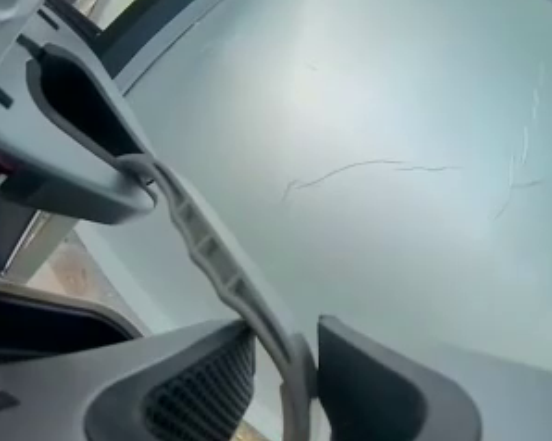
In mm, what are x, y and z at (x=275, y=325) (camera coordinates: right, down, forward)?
(-1, 39, 101)

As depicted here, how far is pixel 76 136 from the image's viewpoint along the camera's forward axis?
10.2 centimetres

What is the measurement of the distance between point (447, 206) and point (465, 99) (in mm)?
225

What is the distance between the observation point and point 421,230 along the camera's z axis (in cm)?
44.2

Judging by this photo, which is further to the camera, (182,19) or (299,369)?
(182,19)

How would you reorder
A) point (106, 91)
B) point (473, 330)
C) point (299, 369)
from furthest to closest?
point (473, 330)
point (106, 91)
point (299, 369)

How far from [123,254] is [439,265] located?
0.60 meters

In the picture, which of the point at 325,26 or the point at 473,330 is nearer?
the point at 473,330

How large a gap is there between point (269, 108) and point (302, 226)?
241mm

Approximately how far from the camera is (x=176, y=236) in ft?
1.73

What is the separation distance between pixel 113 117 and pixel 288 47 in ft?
1.69

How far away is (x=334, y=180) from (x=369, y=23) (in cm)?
37.1

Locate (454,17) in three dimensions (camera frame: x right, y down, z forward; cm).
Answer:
(40.4, -45.1, 46.2)

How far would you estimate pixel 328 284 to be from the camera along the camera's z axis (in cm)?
46.3

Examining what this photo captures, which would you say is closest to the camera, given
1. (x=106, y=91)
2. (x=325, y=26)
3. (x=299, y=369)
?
(x=299, y=369)

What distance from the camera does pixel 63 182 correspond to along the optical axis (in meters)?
0.09

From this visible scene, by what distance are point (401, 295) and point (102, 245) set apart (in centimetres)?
59.7

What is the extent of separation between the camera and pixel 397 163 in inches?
18.15

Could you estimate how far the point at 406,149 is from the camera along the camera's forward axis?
0.46m

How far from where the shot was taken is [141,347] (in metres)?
0.07

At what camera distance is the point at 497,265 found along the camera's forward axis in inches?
16.09

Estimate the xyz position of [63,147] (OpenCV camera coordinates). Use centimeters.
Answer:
(-8.3, -2.6, 9.3)

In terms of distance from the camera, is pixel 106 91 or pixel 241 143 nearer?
pixel 106 91
